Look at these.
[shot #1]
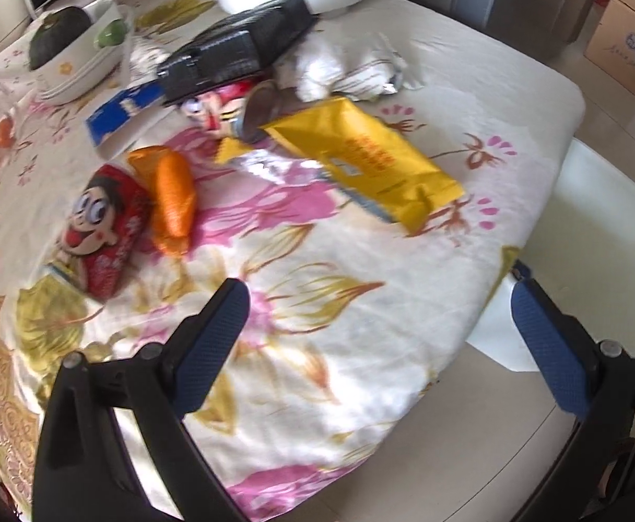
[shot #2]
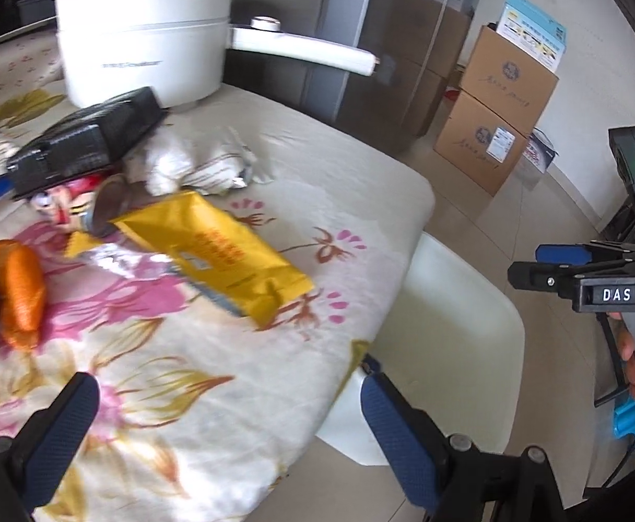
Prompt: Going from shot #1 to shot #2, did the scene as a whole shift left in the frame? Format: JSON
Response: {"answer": "yes"}

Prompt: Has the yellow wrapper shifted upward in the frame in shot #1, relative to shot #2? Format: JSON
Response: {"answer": "yes"}

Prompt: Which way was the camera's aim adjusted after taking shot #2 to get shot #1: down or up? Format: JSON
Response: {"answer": "down"}

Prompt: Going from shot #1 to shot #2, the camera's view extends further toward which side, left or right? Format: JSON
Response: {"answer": "right"}

